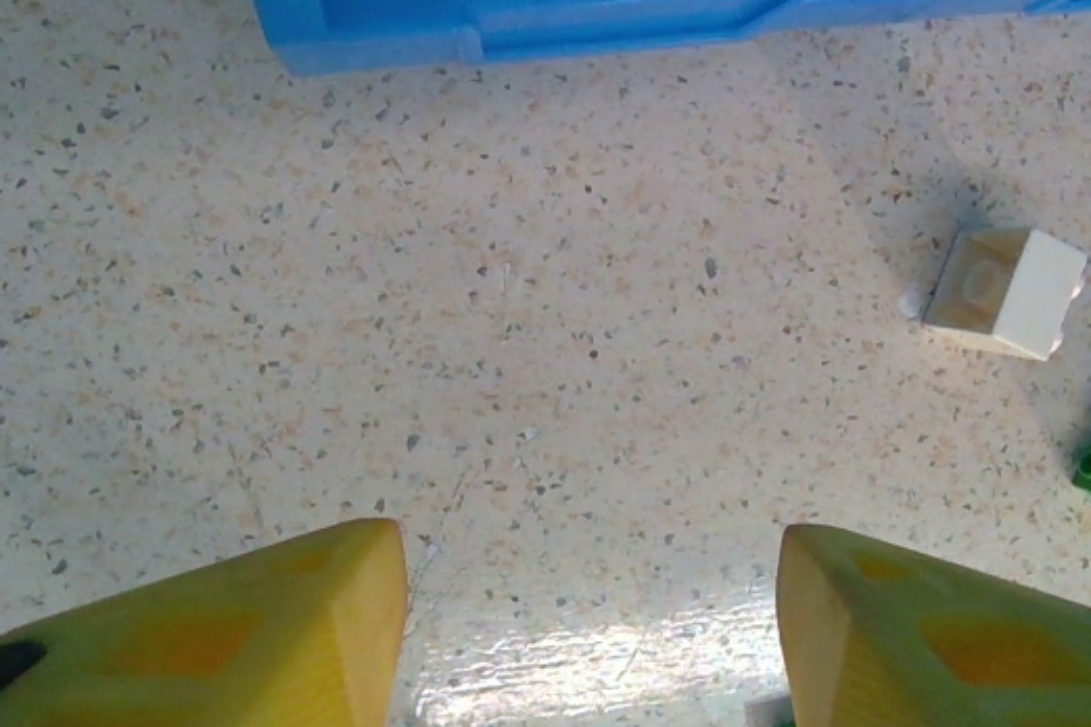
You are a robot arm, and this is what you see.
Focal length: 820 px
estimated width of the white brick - 1.4 in
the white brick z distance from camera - 8.4 in
